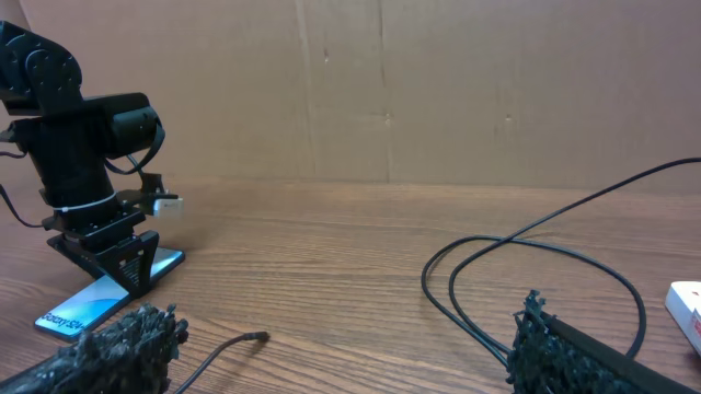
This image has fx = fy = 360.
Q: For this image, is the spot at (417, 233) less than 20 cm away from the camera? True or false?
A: false
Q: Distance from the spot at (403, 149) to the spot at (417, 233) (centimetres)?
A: around 19.3 cm
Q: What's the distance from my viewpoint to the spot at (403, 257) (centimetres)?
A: around 44.3 cm
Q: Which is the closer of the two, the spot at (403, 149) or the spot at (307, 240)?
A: the spot at (307, 240)
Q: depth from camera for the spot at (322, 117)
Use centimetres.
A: around 65.8 cm
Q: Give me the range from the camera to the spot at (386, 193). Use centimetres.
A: around 61.8 cm
